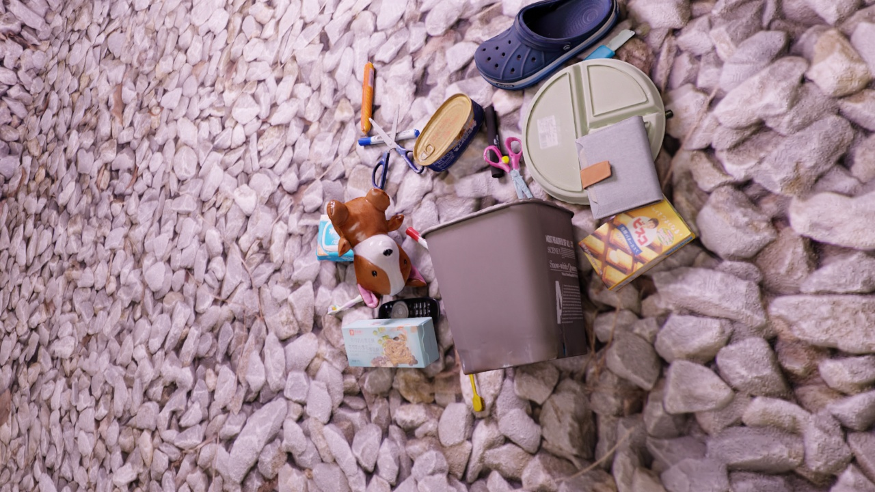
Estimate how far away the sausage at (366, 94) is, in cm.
128.2
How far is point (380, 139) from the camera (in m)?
1.22
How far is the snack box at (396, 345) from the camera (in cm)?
109.6
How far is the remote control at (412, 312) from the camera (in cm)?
111.1
